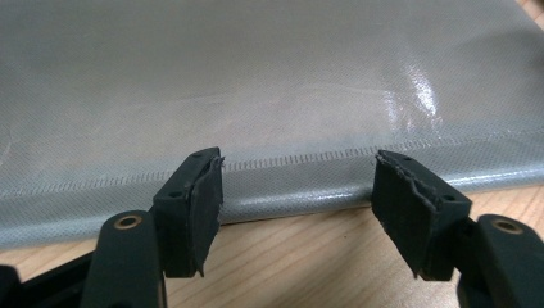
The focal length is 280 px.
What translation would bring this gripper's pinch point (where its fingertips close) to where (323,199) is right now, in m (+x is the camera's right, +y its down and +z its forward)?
(0.012, 0.011, 0.003)

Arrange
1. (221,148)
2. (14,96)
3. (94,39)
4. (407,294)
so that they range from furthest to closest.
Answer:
(94,39)
(14,96)
(221,148)
(407,294)

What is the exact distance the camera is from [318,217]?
11.4 cm

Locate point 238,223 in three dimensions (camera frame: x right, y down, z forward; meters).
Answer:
(-0.014, 0.028, 0.114)

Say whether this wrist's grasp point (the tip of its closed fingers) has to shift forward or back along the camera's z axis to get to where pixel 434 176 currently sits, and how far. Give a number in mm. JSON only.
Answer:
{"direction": "back", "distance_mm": 37}

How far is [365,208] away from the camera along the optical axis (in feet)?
0.371

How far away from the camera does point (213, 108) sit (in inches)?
5.65

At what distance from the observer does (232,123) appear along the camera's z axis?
13.8 centimetres

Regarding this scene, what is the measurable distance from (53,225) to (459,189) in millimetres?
161

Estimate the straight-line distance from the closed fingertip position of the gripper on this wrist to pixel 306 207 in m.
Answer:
0.015

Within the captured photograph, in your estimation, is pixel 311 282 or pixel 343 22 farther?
pixel 343 22

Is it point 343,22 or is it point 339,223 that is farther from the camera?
point 343,22

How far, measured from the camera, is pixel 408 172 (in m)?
0.076

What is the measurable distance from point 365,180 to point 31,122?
0.553 feet

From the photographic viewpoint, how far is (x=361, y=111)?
0.453 feet

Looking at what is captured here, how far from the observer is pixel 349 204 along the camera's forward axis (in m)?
0.115

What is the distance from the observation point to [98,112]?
0.478 ft

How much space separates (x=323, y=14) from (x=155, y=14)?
0.111 metres

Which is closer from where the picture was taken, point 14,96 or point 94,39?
point 14,96

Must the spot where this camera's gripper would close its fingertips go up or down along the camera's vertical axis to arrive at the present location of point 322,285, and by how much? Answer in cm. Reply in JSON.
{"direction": "down", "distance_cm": 4.0}

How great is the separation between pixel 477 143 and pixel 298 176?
75 millimetres

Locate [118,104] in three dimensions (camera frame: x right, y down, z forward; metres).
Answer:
(-0.082, -0.027, 0.148)

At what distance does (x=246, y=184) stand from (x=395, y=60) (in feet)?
0.349

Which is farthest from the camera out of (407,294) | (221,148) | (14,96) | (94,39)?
(94,39)

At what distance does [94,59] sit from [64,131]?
0.171 ft

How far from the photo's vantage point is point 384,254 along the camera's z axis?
105mm

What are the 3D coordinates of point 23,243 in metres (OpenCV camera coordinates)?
(-0.101, 0.036, 0.113)
